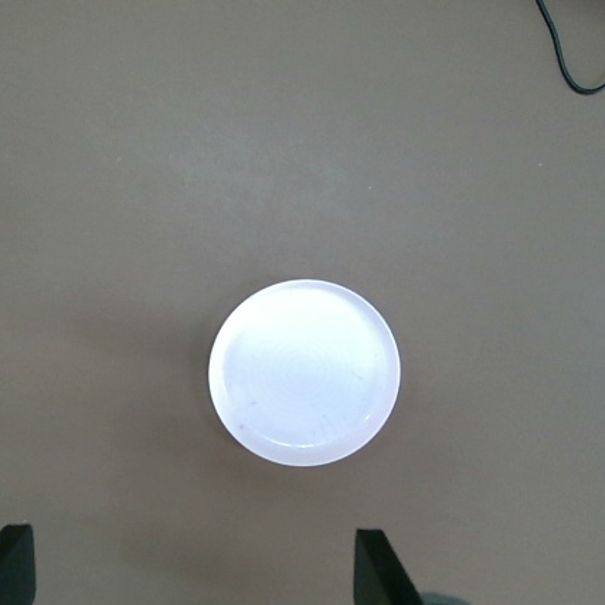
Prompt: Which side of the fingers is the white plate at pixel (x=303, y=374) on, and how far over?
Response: Right by 3.2 in.

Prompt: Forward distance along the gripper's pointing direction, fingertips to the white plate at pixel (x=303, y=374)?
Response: Approximately 15.1 in.

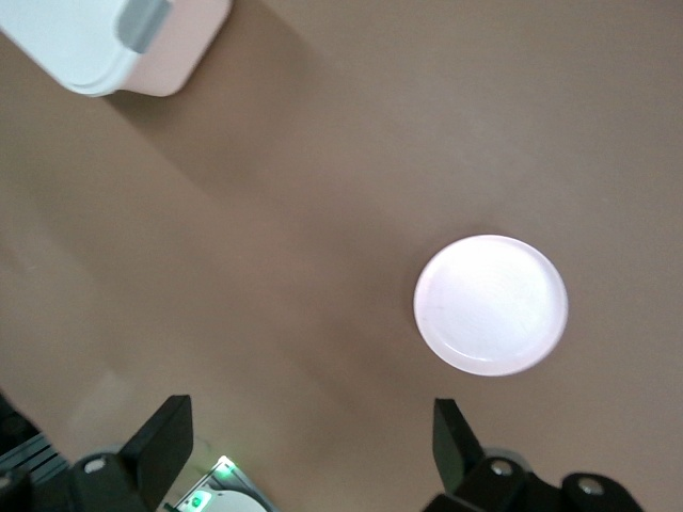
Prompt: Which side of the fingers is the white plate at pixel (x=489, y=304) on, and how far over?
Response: Right by 8.1 in.

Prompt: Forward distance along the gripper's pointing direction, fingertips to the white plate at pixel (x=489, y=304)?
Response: Approximately 14.7 in.

